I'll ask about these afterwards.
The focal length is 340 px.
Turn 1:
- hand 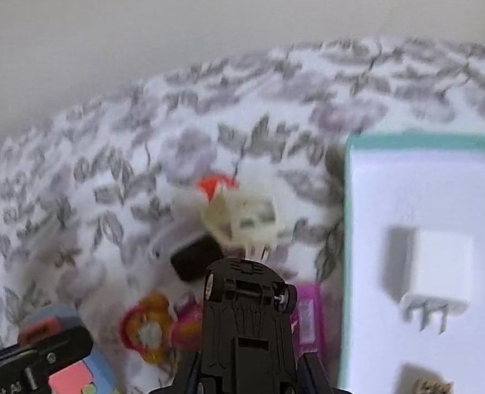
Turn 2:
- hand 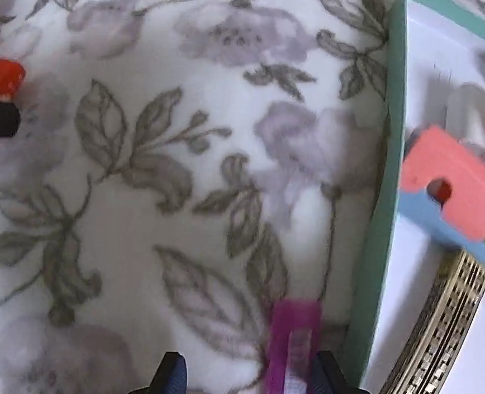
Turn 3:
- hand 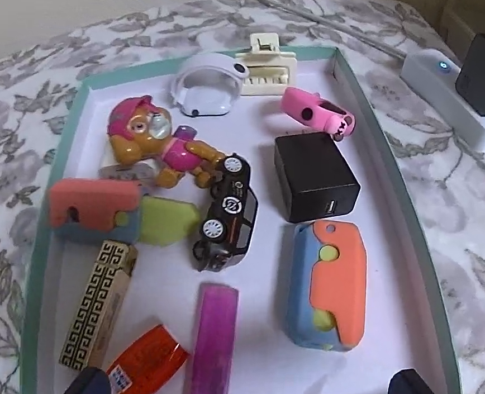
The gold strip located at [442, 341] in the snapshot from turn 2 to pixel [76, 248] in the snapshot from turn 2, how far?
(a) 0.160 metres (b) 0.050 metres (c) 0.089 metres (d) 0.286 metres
a
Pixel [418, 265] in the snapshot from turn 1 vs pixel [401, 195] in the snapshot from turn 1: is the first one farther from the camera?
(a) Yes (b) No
b
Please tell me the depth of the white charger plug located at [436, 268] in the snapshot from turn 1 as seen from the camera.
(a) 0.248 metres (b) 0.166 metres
b
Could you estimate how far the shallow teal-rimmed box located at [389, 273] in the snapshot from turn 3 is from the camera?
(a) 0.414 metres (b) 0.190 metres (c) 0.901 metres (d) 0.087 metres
b
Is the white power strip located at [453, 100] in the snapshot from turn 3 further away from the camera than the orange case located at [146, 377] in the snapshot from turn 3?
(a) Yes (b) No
a
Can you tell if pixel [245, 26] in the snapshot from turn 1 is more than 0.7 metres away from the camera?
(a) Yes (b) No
b
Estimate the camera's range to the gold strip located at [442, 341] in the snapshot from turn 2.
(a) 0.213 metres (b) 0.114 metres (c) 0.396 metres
b
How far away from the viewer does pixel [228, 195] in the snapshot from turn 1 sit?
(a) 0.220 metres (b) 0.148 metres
a
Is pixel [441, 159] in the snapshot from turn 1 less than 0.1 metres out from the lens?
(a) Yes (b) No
b
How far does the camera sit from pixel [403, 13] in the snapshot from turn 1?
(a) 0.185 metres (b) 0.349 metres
b
